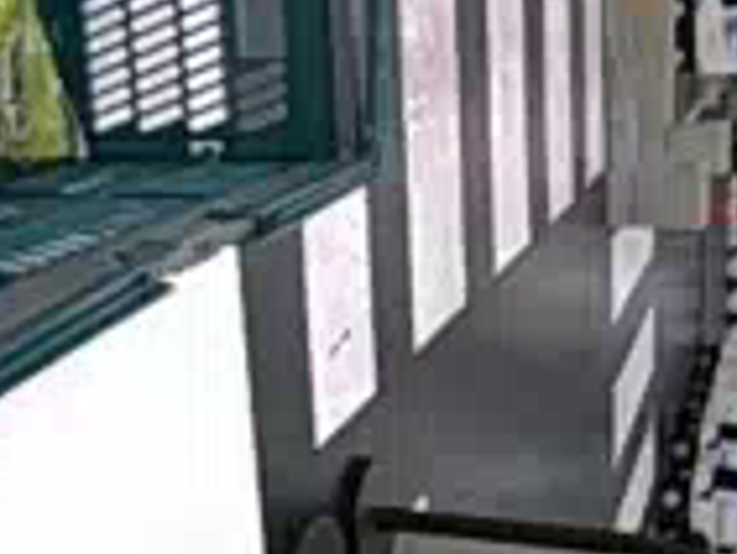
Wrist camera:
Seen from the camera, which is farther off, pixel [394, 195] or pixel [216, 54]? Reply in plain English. The farther one is pixel [394, 195].
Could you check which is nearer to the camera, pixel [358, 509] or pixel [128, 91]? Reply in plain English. Pixel [128, 91] is closer to the camera.
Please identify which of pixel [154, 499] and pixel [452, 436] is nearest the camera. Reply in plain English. Closer: pixel [154, 499]
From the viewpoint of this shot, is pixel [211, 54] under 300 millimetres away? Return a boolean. False
